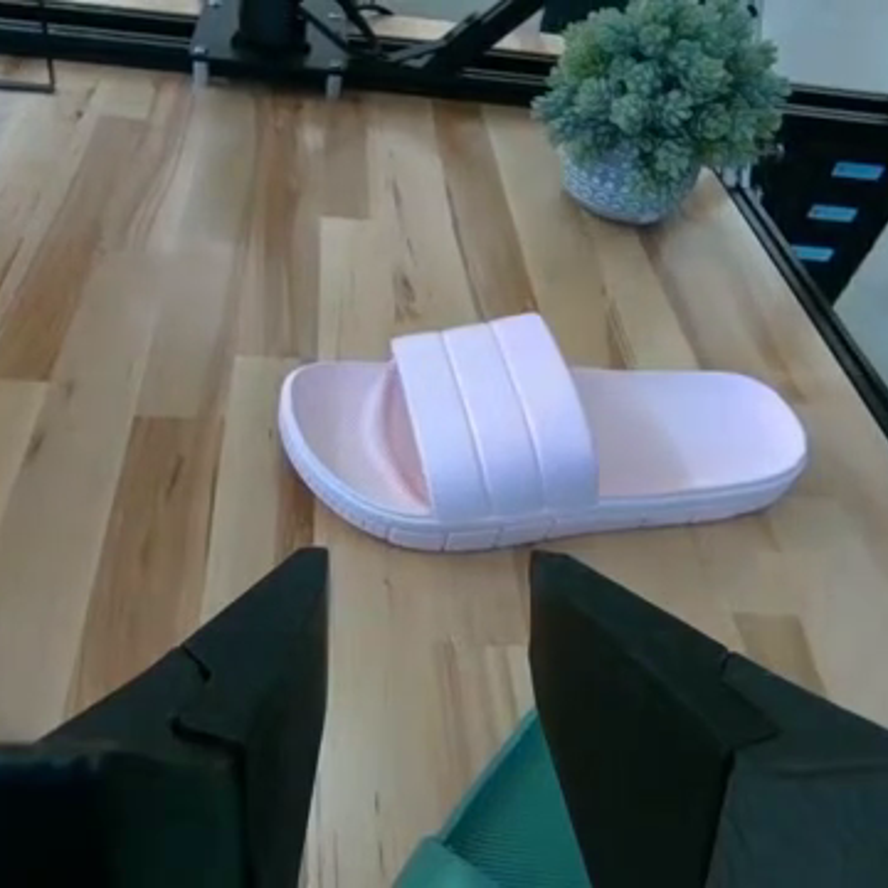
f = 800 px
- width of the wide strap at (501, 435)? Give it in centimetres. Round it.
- 7 cm
